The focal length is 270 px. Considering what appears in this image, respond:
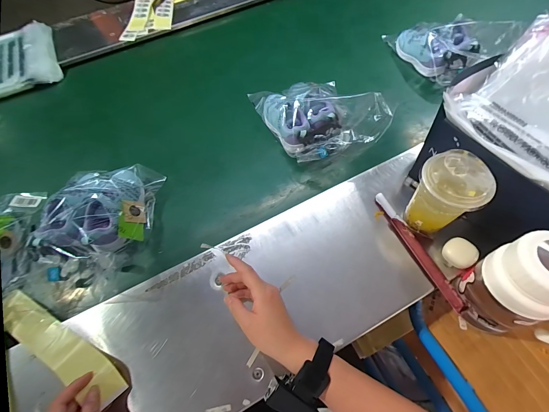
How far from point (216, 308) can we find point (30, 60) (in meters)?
0.833

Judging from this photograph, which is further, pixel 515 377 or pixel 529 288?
pixel 515 377

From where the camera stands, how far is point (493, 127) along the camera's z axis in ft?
1.487

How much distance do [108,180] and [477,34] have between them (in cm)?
94.7

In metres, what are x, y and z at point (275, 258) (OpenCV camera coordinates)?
(0.002, 0.091, 0.473)

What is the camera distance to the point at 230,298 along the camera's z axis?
39.8 cm

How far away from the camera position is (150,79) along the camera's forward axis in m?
0.925

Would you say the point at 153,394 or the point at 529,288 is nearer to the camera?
the point at 529,288

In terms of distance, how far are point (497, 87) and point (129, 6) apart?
1126 millimetres

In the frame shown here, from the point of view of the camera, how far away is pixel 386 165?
539 mm

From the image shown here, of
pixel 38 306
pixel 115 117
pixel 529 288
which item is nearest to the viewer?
pixel 529 288

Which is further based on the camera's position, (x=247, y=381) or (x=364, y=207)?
(x=364, y=207)

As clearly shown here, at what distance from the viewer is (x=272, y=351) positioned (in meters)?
0.346

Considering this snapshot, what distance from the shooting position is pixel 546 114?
0.462 metres

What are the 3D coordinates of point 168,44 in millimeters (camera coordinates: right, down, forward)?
(-346, -526, 890)

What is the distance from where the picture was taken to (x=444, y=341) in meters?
0.445

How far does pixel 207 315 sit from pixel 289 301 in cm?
13.1

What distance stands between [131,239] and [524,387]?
26.62 inches

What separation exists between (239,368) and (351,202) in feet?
1.100

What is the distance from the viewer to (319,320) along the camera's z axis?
416 mm

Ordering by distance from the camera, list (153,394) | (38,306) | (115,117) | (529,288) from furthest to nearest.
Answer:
(115,117)
(38,306)
(153,394)
(529,288)

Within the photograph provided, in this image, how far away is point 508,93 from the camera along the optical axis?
0.493m

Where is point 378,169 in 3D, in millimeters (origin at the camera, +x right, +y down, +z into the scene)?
(205, -72, 534)
